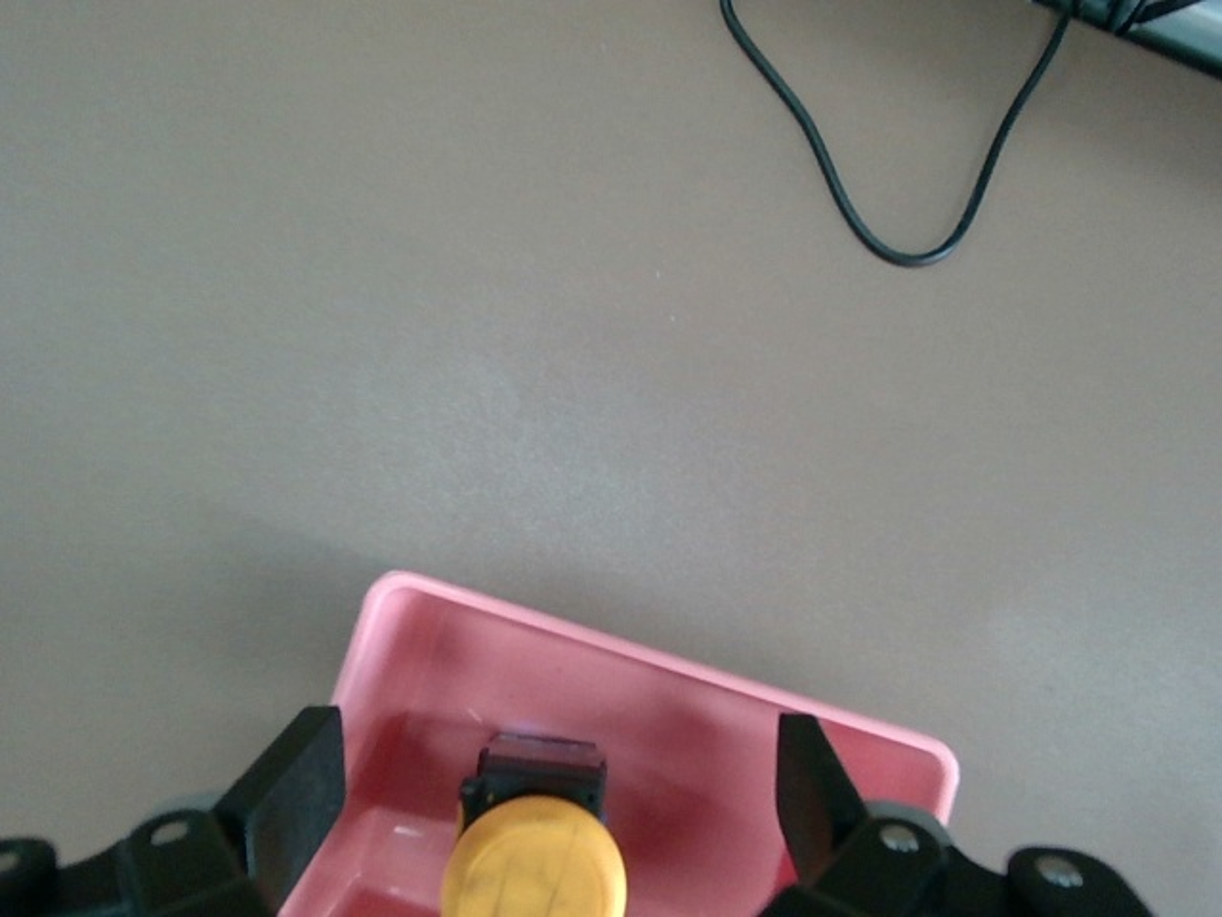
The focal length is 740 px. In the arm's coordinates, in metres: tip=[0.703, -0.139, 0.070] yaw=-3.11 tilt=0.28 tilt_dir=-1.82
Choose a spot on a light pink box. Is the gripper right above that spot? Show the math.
Light pink box: pixel (650, 698)
Spot straight below the gripper: (562, 683)
Gap right in the picture ≈ 0.028 m
Gap up in the picture ≈ -0.005 m
Picture right, in the arm's axes = (cos(yaw), sin(yaw)) = (cos(-3.11), sin(-3.11)) = (-1.000, -0.032)
Picture up, in the arm's axes = (-sin(yaw), cos(yaw)) = (0.032, -1.000)
Move = gap right · picture right + gap up · picture up = 0.028 · (-1.000, -0.032) + (-0.005) · (0.032, -1.000) = (-0.028, 0.004) m
Goal = tip + move = (0.703, -0.139) + (-0.028, 0.004) = (0.675, -0.135) m
Length of the move = √((-0.028)² + 0.004²) = 0.028 m
Lined up (within 0.02 m)? 0.028 ≥ 0.02, so no
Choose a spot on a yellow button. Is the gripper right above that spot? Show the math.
Yellow button: pixel (531, 881)
Spot straight below the gripper: (562, 683)
Gap right in the picture ≈ -0.008 m
Gap up in the picture ≈ -0.028 m
Picture right, in the arm's axes = (cos(yaw), sin(yaw)) = (cos(-3.11), sin(-3.11)) = (-1.000, -0.032)
Picture up, in the arm's axes = (-sin(yaw), cos(yaw)) = (0.032, -1.000)
Move = gap right · picture right + gap up · picture up = -0.008 · (-1.000, -0.032) + (-0.028) · (0.032, -1.000) = (0.007, 0.028) m
Goal = tip + move = (0.703, -0.139) + (0.007, 0.028) = (0.710, -0.111) m
Length of the move = √(0.007² + 0.028²) = 0.029 m
Lined up (within 0.02 m)? 0.029 ≥ 0.02, so no
